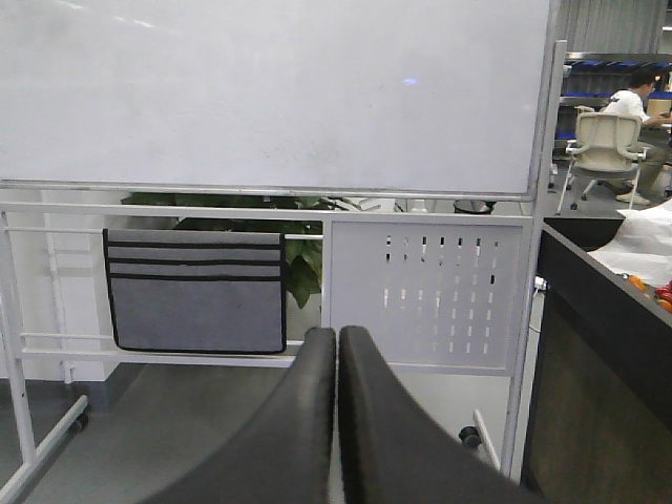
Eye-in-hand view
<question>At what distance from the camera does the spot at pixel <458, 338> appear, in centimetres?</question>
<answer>118.7</answer>
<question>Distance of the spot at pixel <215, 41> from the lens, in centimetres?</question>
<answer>102.8</answer>
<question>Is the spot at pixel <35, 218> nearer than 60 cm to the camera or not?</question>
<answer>No.</answer>
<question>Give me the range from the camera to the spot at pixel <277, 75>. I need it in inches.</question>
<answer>41.0</answer>
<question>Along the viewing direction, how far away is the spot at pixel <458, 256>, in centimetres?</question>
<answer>113.3</answer>
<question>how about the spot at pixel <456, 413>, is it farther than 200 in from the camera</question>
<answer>No.</answer>
